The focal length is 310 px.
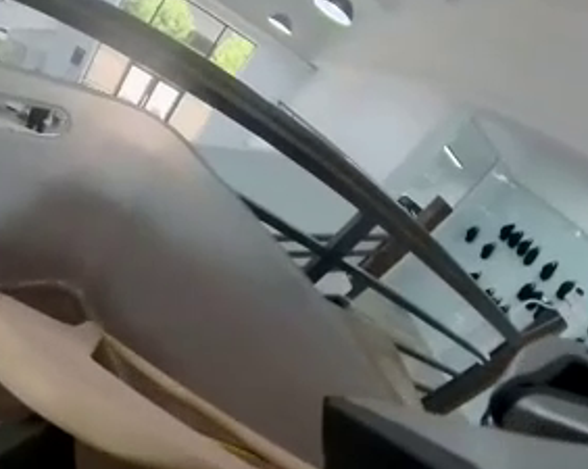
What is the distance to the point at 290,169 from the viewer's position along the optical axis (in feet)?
7.804

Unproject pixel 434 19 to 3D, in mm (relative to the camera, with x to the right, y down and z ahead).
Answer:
(2049, -2860, 3878)

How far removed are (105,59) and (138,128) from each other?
7.716m

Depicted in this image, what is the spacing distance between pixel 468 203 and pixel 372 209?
408.0 cm

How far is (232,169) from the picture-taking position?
212.6 cm

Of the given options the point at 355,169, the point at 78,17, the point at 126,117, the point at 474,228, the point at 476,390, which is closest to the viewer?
the point at 126,117

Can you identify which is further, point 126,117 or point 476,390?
point 476,390

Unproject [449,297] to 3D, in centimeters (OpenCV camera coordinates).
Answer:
(216.2, 82.7, 430.8)

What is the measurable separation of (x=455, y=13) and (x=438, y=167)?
2.078 meters

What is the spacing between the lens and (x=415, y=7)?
4.143 m

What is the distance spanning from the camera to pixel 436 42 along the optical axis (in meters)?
3.729

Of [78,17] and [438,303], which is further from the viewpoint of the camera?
[438,303]

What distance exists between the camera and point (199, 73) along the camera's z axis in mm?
582

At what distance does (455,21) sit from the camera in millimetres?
3558

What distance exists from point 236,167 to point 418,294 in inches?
138.22

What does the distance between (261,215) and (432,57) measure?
4.050 metres

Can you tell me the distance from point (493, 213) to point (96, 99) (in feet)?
16.217

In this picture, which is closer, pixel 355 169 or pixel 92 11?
pixel 92 11

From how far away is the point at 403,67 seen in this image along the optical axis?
409.5 cm

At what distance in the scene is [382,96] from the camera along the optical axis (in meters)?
4.237

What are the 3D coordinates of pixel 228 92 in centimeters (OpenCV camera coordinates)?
(-12.6, -30.0, 62.0)

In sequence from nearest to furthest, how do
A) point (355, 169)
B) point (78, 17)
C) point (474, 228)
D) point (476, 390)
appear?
point (78, 17) < point (355, 169) < point (476, 390) < point (474, 228)

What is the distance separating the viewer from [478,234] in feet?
14.005
